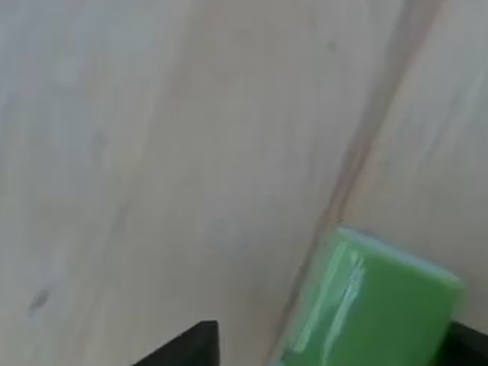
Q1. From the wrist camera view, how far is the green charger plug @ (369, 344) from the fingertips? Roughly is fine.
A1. 2 centimetres.

